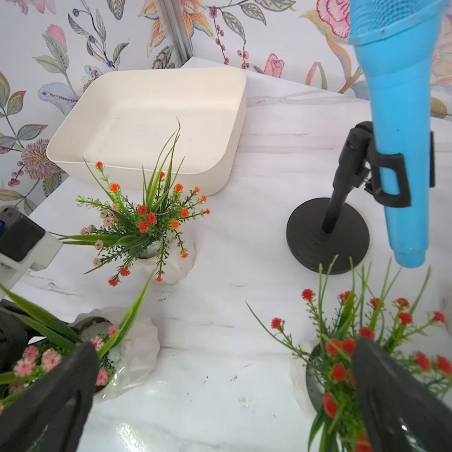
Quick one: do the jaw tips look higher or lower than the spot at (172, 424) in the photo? higher
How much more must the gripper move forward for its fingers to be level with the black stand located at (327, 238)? 24.6 cm
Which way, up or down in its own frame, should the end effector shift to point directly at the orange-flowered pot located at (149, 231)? down
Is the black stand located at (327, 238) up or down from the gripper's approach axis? down
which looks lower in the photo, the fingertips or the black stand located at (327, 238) the fingertips
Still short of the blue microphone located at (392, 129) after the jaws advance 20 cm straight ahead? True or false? false
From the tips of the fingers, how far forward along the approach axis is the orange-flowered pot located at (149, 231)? 16.7 cm
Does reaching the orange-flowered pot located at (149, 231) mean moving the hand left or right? left
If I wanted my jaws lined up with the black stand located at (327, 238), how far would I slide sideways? right: 14.8 cm
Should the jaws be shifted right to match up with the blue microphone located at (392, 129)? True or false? true
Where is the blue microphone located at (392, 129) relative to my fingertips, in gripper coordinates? right: 12.0 cm, up: 6.0 cm, forward: 12.4 cm
